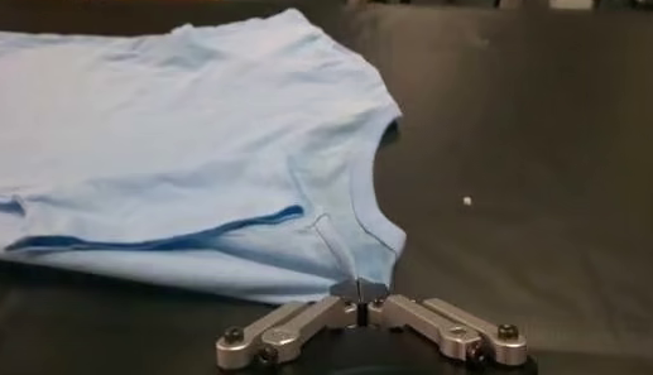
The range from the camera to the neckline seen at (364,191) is 11.2 inches.
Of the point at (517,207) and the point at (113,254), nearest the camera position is the point at (113,254).
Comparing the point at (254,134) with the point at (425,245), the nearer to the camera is the point at (425,245).
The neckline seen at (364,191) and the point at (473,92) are 7.4 inches apart.
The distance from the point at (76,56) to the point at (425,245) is 16.7 inches.
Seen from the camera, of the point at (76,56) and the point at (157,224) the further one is the point at (76,56).
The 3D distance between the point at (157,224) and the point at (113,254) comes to 1.2 inches.
